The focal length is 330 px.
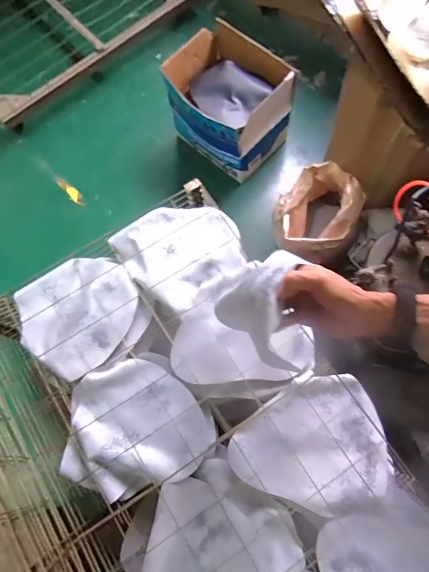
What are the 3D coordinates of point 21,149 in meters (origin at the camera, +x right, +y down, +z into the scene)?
(-0.939, -0.656, 1.746)

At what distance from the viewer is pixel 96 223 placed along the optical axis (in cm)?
172.8

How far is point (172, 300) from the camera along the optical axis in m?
0.852

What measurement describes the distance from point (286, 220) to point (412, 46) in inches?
24.58

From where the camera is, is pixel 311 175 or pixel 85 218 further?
pixel 85 218

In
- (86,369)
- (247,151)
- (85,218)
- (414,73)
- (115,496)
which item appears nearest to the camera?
(115,496)

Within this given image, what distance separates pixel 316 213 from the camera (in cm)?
134.5

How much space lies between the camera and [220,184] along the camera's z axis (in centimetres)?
177.9

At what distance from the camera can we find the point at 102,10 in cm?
222.0

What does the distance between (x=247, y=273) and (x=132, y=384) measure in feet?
1.300

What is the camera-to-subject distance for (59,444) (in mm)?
870

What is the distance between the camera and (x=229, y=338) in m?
0.800

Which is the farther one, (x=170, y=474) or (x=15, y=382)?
(x=15, y=382)

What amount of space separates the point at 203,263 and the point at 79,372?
41.7 centimetres

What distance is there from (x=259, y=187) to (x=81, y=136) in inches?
37.10

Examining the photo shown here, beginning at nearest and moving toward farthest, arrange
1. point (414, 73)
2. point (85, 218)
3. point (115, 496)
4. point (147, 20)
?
point (115, 496), point (414, 73), point (85, 218), point (147, 20)

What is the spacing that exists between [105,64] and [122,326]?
1.665 m

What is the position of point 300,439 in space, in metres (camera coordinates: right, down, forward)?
(0.198, 0.358, 0.721)

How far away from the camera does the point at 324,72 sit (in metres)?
1.800

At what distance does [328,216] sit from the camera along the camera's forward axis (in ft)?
4.410

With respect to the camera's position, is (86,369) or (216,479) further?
(86,369)

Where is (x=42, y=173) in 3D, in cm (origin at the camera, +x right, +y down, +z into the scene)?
(-84.7, -54.6, 174.6)

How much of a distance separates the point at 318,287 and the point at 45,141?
1845 millimetres
